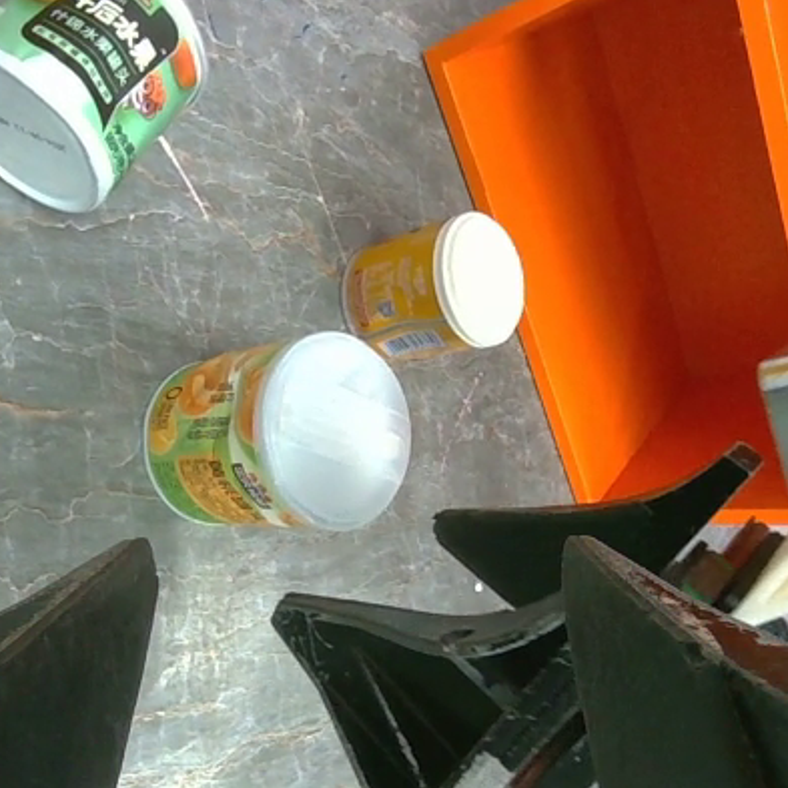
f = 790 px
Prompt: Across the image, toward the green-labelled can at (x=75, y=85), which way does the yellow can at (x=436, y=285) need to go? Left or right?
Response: Left

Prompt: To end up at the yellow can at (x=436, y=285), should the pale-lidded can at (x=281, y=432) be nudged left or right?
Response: Right

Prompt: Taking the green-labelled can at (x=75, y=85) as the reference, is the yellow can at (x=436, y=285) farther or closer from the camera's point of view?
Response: Farther

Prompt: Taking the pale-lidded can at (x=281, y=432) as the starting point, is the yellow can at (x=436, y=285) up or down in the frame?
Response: Up

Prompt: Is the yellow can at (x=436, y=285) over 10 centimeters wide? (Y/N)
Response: N

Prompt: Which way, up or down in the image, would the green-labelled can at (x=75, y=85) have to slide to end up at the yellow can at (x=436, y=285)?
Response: Down

